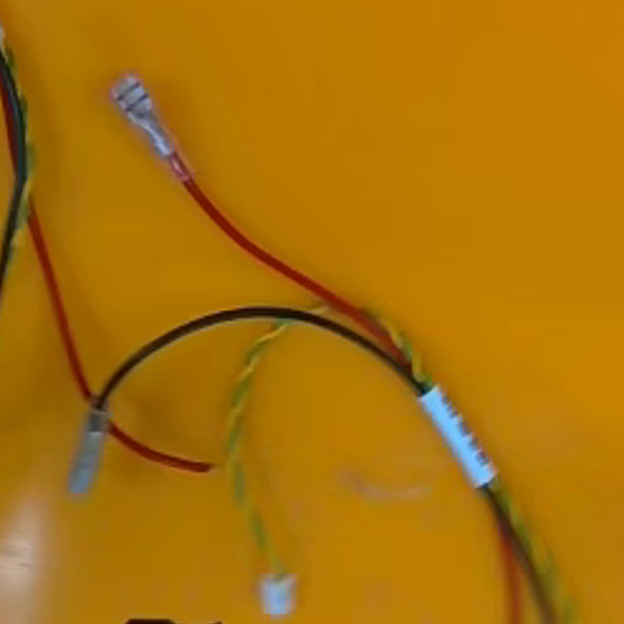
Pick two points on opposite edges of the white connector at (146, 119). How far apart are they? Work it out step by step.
Real size ≈ 2.0 cm
Opposite edges: (119, 79), (179, 169)
Size in pixels = √((179 − 119)² + (169 − 79)²) = 108 px
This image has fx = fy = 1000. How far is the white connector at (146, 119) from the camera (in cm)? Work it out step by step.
Distance from the camera = focal length × real size / size in pixels = 1000 × 2.0 / 108 = 18.5 cm
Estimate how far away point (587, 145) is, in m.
0.190
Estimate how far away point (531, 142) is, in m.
0.190
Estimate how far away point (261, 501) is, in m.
0.209
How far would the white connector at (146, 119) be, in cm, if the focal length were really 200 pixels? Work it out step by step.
Distance from the camera = focal length × real size / size in pixels = 200 × 2.0 / 108 = 3.7 cm
